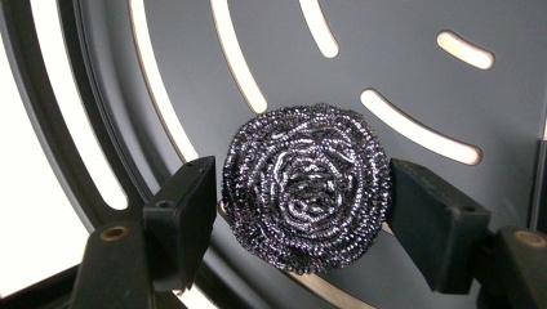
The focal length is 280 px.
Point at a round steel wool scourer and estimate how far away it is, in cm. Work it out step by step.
Location: (306, 179)
Endpoints: (224, 200), (390, 178)
Span in the image = √((390 - 224)² + (200 - 178)²) = 167 px
Real span ≈ 4.9 cm
Distance = focal length · real span / span in the image = 280 · 4.9 / 167 = 8.2 cm
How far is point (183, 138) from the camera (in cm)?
13.4
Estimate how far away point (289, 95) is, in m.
0.128
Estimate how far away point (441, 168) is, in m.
0.121
